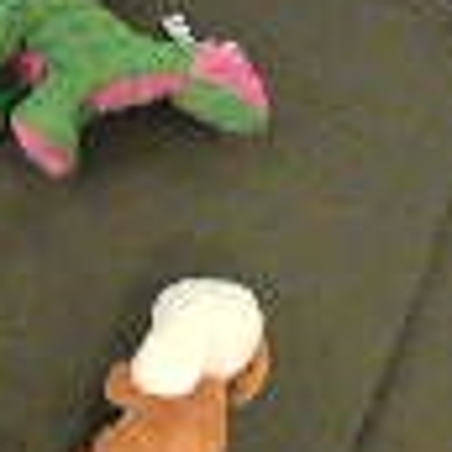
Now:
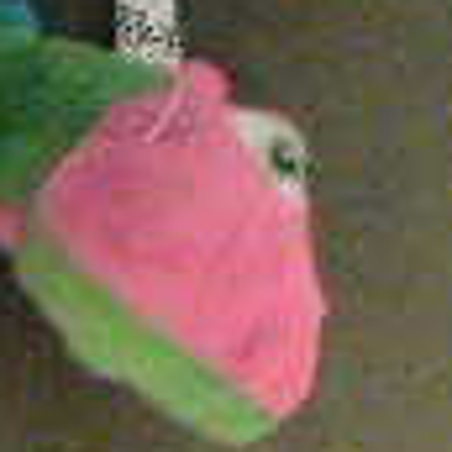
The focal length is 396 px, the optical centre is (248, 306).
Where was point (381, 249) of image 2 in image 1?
[296, 88]
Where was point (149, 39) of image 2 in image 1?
[183, 39]
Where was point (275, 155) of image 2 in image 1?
[233, 50]
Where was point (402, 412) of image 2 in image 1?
[345, 161]
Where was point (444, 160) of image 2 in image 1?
[312, 43]
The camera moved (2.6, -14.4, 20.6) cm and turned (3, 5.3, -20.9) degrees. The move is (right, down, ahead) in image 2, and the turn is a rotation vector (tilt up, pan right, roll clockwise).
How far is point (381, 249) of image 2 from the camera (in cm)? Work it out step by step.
Match in image 1: (296, 88)
Lens distortion: too large to triangulate
Estimated depth ≈ 16.8 cm
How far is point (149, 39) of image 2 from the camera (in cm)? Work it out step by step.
Match in image 1: (183, 39)
Lens distortion: too large to triangulate
Estimated depth ≈ 9.1 cm
